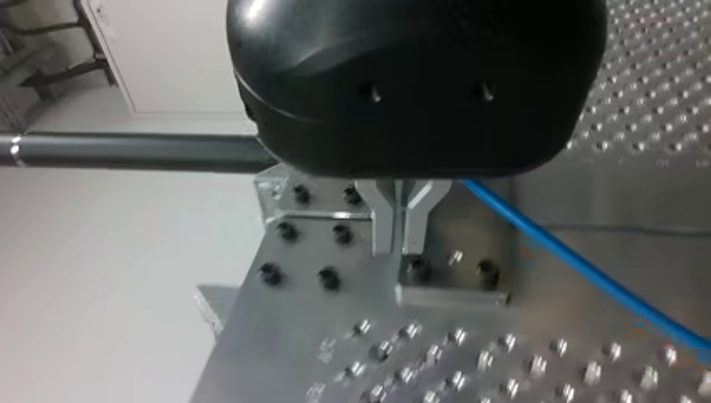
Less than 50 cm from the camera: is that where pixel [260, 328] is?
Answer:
yes
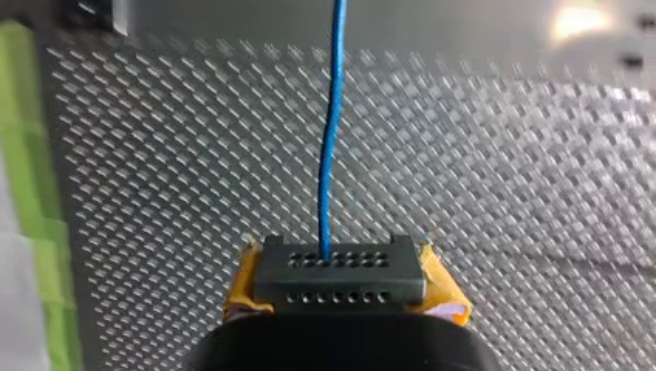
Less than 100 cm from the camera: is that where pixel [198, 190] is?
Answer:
yes
